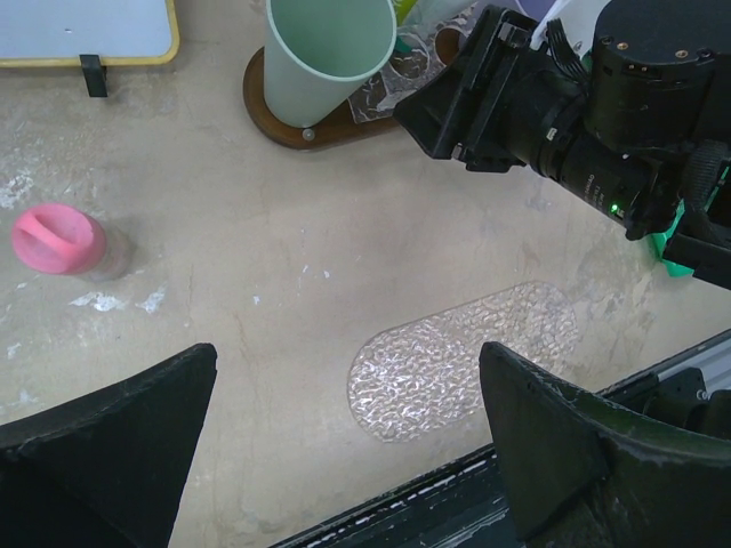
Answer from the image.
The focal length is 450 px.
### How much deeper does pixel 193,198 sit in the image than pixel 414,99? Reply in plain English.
5.2 cm, approximately.

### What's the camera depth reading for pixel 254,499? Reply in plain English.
That's 40.8 cm.

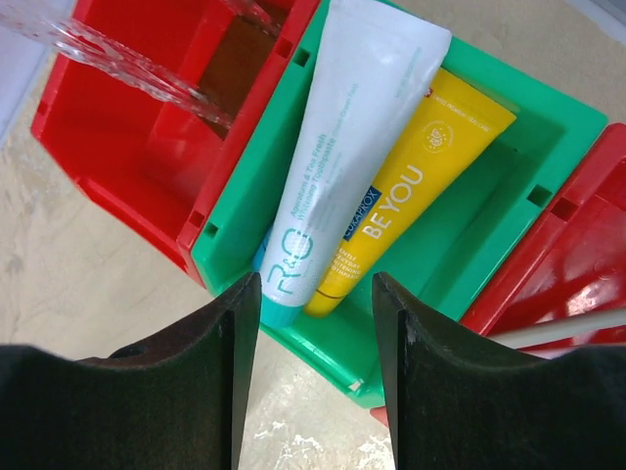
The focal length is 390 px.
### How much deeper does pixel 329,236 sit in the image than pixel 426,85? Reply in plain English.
3.1 cm, approximately.

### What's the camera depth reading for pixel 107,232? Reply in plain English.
That's 30.4 cm.

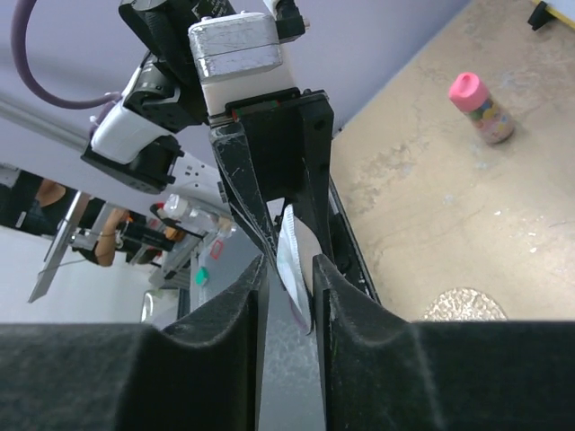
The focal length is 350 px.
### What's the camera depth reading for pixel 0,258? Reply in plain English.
That's 207.3 cm.

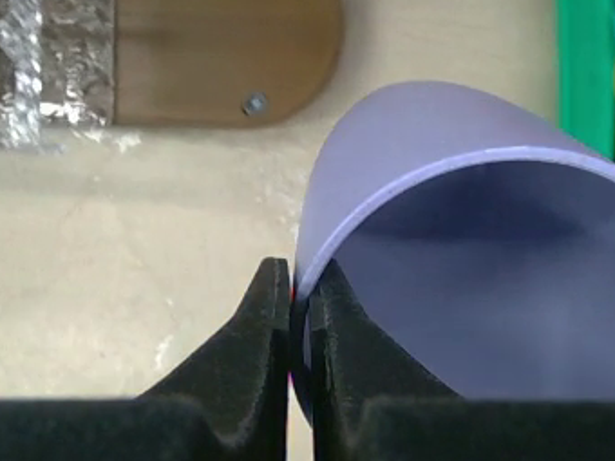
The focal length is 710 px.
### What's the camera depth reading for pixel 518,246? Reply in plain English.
That's 19.1 cm.

